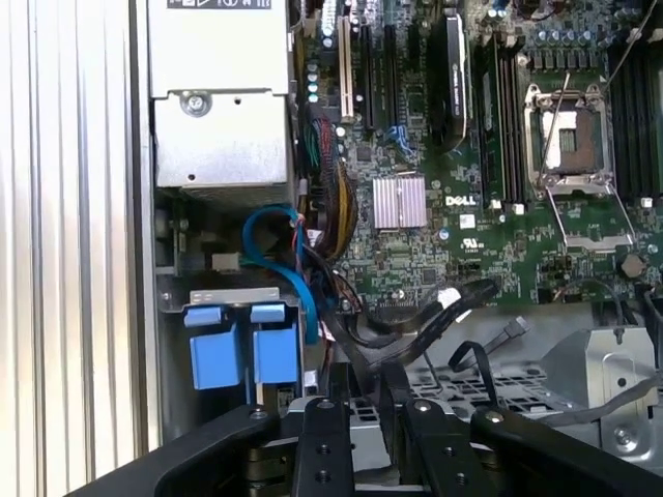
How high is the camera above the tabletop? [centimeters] 35.6
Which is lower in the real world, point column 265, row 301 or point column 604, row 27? point column 604, row 27
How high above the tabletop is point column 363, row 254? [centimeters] 1.6
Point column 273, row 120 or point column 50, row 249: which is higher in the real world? point column 273, row 120
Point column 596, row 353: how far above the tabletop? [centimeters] 9.1
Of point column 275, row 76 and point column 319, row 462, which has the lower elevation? point column 275, row 76
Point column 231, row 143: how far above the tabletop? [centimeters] 16.2
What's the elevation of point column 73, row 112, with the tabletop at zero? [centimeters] 0.0
